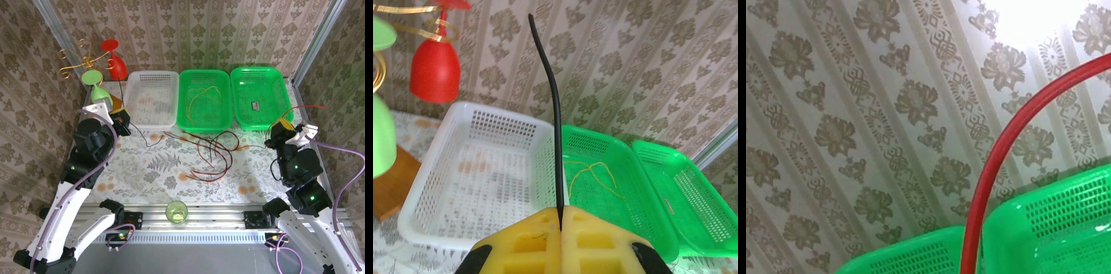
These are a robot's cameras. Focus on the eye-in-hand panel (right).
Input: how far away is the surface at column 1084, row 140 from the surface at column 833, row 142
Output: That's roughly 39.7 cm.
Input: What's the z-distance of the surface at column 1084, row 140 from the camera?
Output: 64.5 cm, roughly.
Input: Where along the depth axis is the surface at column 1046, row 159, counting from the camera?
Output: It's roughly 66.1 cm from the lens.
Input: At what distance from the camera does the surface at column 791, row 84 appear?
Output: Around 65.0 cm.
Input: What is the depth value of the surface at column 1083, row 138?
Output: Roughly 64.4 cm.
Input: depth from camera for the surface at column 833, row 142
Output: It's roughly 67.8 cm from the lens.
